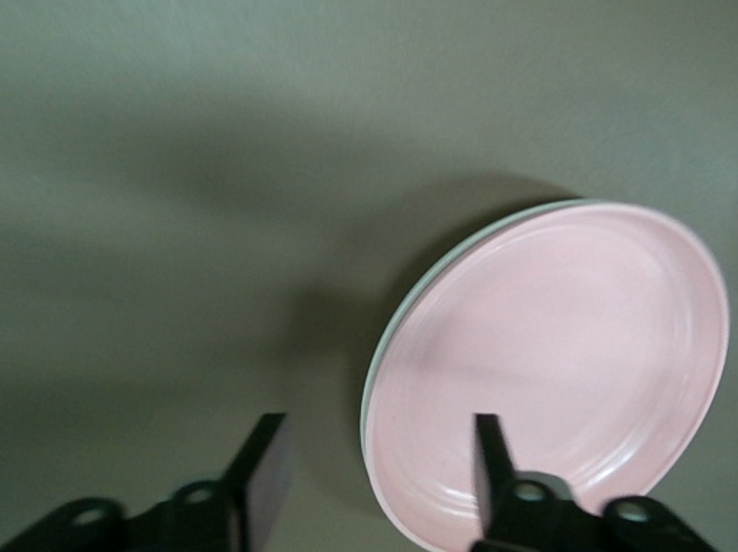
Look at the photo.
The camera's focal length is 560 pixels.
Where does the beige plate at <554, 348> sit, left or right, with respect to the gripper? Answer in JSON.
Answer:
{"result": "right"}
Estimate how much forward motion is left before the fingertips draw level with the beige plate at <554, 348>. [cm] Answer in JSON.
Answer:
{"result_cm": 12.0}
